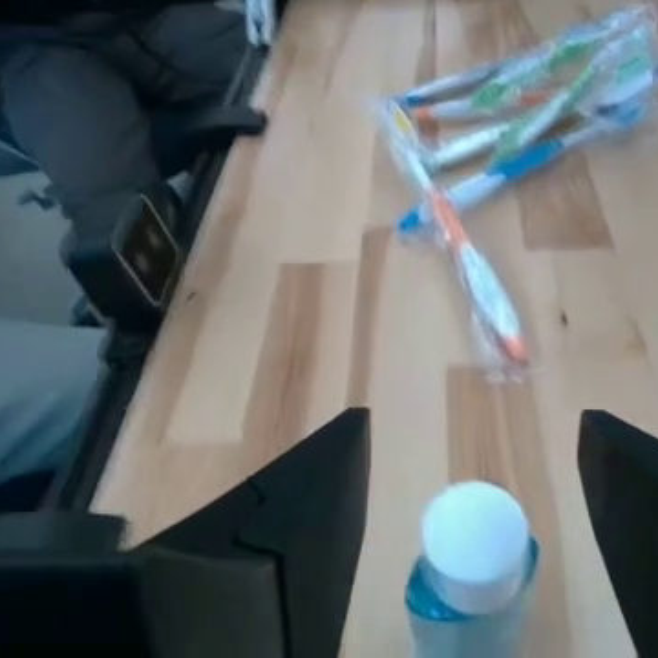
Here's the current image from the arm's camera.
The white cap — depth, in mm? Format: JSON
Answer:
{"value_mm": 126}
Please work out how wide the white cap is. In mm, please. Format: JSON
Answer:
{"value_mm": 21}
